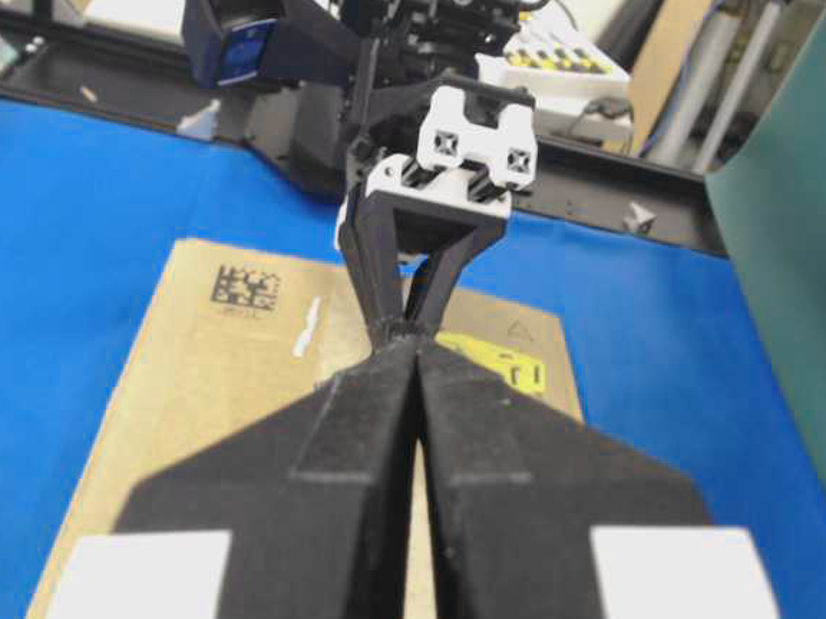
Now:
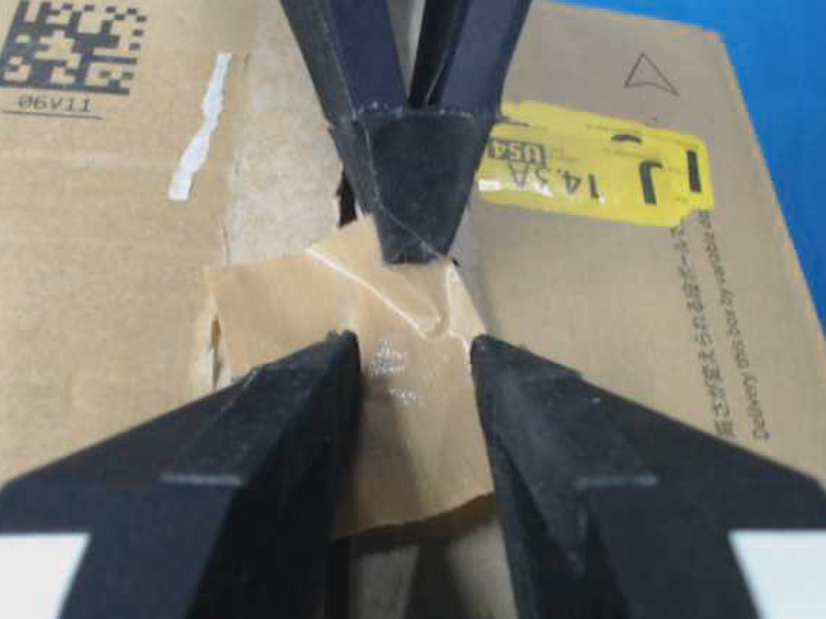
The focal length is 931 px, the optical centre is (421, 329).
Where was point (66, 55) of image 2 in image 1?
[244, 291]
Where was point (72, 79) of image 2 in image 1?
[247, 302]
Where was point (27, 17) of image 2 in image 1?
[225, 273]
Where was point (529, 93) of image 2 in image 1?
[456, 329]
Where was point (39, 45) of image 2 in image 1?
[231, 285]
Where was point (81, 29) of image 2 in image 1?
[250, 280]
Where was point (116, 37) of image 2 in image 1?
[266, 286]
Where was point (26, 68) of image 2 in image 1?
[226, 295]
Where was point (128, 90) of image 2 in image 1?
[273, 309]
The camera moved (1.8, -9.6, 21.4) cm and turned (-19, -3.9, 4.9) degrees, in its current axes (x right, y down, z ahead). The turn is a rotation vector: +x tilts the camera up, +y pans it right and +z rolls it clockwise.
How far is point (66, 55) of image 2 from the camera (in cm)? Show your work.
In image 1: (244, 291)
Lens distortion: small
Without the rotation = (244, 291) rotated by (19, 3.9, -4.9) degrees = (283, -18)
Parallax in x = 283 − 66 = 217 px
Pixels from centre = 283 − 421 = -138 px
Depth = (focal length × move right − pixels from centre × move ahead) ÷ parallax = (931 × 1.8 − (-138) × 21.4) ÷ 217 = (1675.8 − (-2953.2)) ÷ 217 = 4629 ÷ 217 = 21.3 cm
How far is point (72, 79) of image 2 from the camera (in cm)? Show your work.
In image 1: (247, 302)
Lens distortion: small
Without the rotation = (247, 302) rotated by (19, 3.9, -4.9) degrees = (288, -6)
Parallax in x = 288 − 72 = 216 px
Pixels from centre = 288 − 421 = -133 px
Depth = (focal length × move right − pixels from centre × move ahead) ÷ parallax = (931 × 1.8 − (-133) × 21.4) ÷ 216 = (1675.8 − (-2846.2)) ÷ 216 = 4522 ÷ 216 = 20.9 cm
